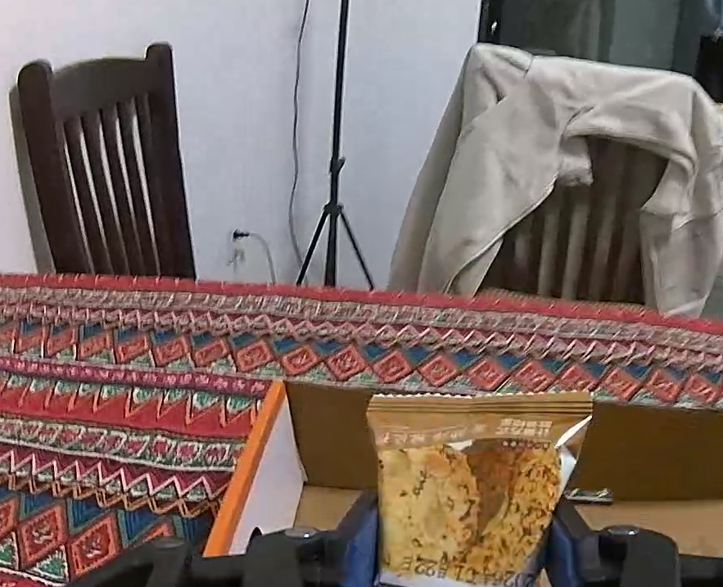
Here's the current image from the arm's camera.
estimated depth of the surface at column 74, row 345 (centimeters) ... 48.3
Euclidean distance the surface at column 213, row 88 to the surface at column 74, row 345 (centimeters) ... 87.8
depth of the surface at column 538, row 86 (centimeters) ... 99.0
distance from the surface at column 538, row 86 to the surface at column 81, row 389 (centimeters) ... 87.3
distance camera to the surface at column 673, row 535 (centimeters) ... 29.5
